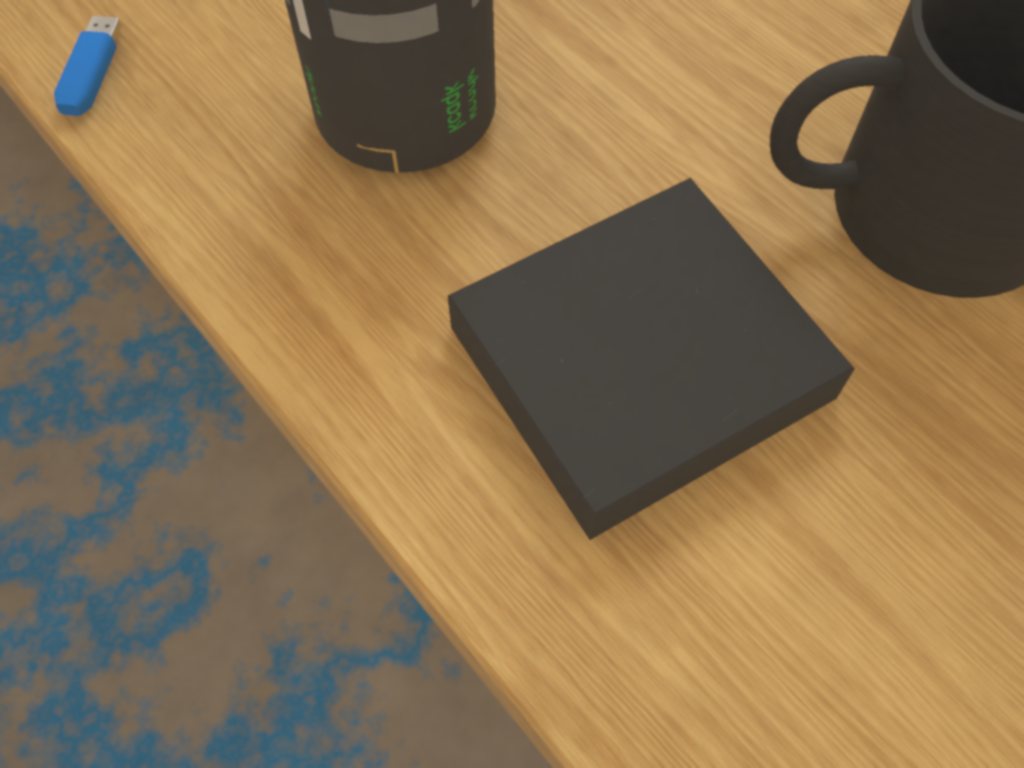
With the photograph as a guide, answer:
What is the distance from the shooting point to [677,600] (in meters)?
0.32

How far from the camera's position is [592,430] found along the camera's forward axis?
1.069ft

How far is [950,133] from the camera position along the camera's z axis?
1.047 feet

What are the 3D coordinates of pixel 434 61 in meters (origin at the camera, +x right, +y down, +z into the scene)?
(-0.027, -0.114, 0.354)

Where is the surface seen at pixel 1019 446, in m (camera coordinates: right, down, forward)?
(0.176, 0.022, 0.348)

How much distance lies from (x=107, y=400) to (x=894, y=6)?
34.79 inches

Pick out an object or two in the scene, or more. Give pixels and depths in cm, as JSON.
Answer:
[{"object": "mug", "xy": [929, 148], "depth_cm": 33.0}]

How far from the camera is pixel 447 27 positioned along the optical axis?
0.34m

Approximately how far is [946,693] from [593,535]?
11.8 centimetres

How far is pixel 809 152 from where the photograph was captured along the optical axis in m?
0.41

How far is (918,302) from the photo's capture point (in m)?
0.38

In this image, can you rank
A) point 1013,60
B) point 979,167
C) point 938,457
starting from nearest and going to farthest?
point 979,167, point 938,457, point 1013,60

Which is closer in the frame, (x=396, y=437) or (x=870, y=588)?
(x=870, y=588)

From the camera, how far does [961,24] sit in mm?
369

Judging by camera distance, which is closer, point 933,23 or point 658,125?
point 933,23

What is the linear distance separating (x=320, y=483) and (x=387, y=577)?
123mm

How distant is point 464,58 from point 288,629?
2.338ft

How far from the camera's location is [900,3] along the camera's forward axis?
0.45 m
